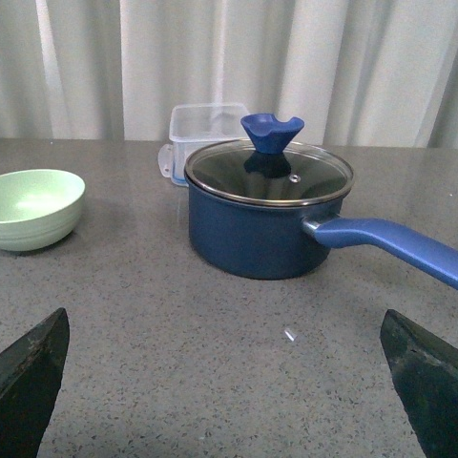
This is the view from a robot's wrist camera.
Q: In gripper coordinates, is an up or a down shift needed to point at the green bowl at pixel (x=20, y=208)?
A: Down
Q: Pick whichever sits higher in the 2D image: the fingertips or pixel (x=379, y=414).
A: The fingertips
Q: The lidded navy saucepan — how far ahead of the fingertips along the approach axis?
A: Around 22.3 cm
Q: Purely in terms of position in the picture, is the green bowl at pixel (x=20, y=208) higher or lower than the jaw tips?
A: Higher
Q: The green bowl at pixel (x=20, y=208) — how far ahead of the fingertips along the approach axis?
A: Around 35.1 cm
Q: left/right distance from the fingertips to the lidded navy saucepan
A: Right by 6.3 cm
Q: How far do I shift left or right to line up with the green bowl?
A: Left by 21.8 cm
